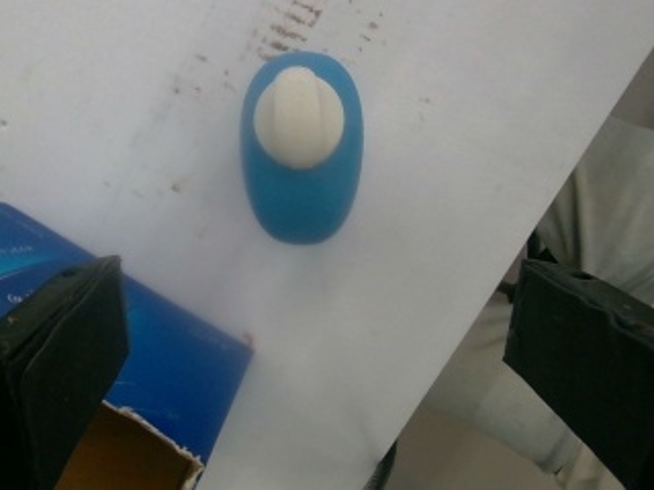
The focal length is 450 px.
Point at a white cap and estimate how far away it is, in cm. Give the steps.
Location: (299, 107)
Edge pixels: (264, 90), (332, 149)
Span in the image = sqrt((332 - 264)**2 + (149 - 90)**2) = 90 px
Real span ~ 3.2 cm
Distance = focal length * real span / span in the image = 450 * 3.2 / 90 = 16.0 cm
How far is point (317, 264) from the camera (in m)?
0.35
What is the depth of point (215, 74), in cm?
34.5
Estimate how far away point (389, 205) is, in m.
0.34
